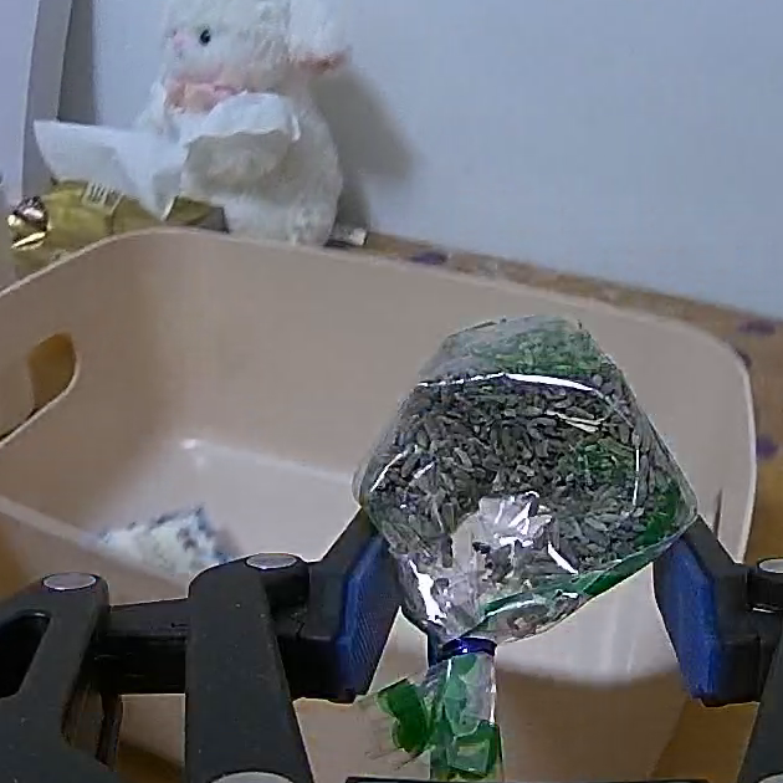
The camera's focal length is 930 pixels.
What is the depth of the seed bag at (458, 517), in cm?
12.7
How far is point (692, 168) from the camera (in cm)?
65.3
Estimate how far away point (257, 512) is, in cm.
42.1
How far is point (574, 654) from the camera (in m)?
0.358
